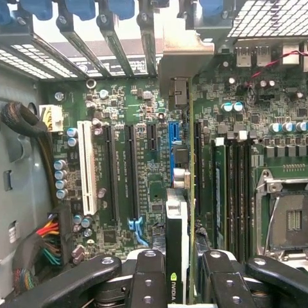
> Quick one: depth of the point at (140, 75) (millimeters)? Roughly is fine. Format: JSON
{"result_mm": 233}
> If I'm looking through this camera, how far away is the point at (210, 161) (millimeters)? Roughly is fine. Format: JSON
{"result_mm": 240}
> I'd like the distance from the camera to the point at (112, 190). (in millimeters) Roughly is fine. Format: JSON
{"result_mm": 244}
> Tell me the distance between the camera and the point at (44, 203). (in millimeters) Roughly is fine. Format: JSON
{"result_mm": 238}
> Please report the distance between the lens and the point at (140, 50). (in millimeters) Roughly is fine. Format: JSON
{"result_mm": 237}
